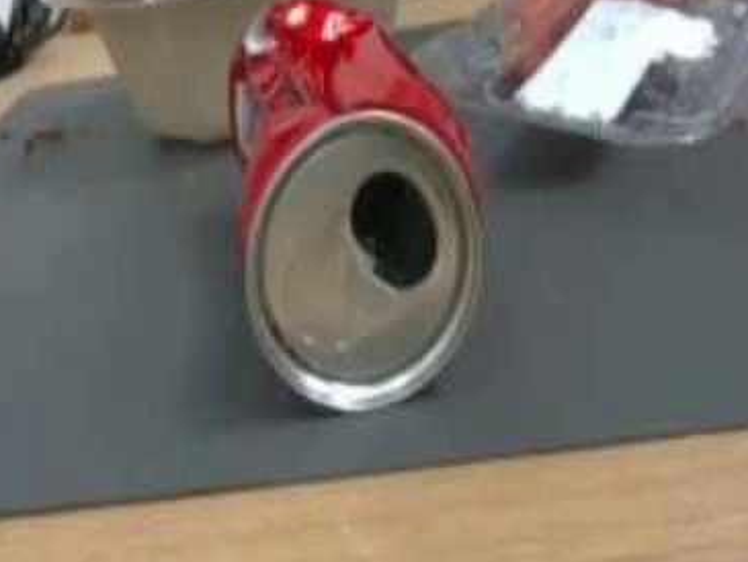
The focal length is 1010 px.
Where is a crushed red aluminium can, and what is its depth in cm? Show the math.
Position in the image: (359, 206)
Endpoints: (239, 211), (478, 193)
Size in pixels = sqrt((478 - 239)**2 + (211 - 193)**2) = 240 px
Actual size ~ 5.2 cm
Depth = focal length * actual size / size in pixels = 1010 * 5.2 / 240 = 21.9 cm
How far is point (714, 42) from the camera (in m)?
0.378
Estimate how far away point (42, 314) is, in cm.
31.1
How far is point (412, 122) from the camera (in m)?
0.212
